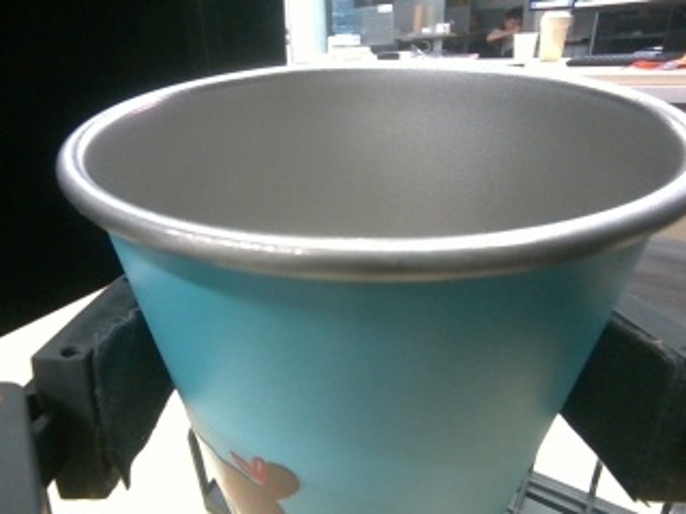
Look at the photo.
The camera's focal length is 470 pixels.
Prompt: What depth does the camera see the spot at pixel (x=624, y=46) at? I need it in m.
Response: 2.991 metres

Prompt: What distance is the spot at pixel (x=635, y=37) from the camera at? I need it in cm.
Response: 295.8 centimetres

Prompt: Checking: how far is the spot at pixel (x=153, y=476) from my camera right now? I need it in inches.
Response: 11.5 inches

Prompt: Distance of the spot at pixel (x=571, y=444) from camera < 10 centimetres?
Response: no

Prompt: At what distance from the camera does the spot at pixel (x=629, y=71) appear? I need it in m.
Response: 1.222 metres

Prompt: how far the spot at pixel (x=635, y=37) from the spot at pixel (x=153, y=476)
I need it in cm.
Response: 359.6 centimetres

